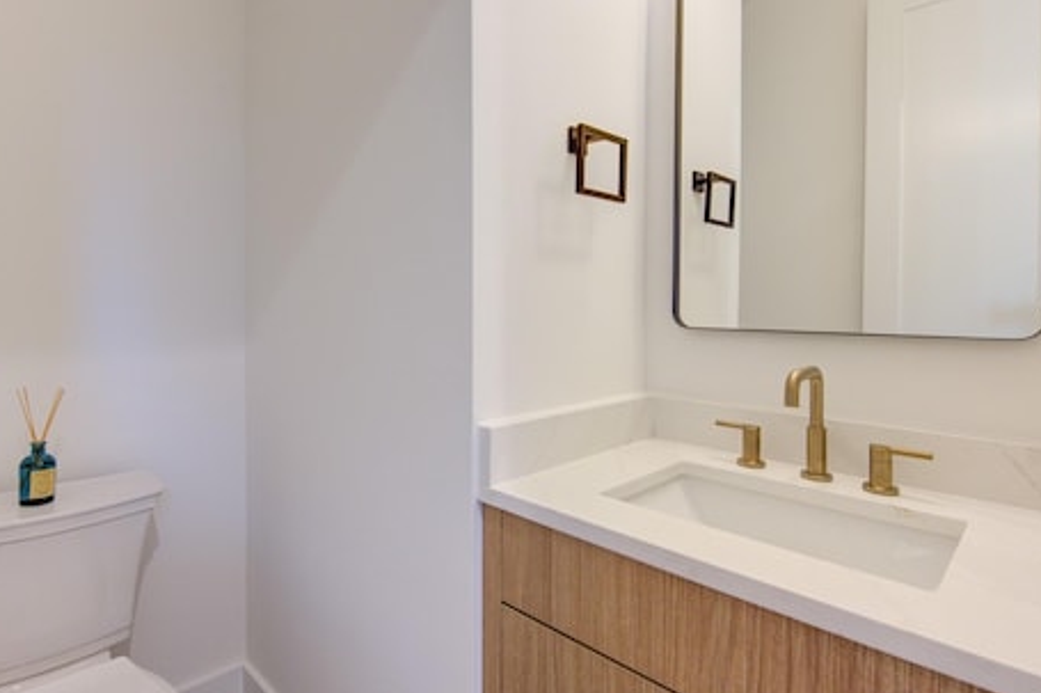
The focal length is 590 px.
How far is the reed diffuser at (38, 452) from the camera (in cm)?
130.3
